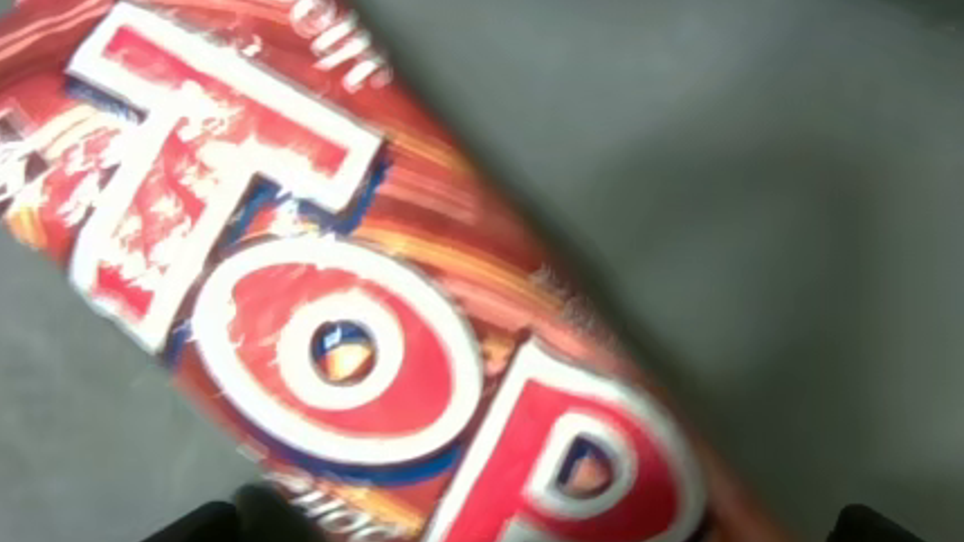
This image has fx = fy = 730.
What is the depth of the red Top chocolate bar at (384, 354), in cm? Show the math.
Real span ≈ 4.2 cm
Edges: (271, 479), (513, 214)
Apparent span = √((513 - 271)² + (479 - 214)²) = 359 px
Distance = focal length × real span / apparent span = 730 × 4.2 / 359 = 8.5 cm
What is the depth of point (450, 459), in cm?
8.6
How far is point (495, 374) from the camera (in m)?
0.087
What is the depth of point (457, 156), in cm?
8.9
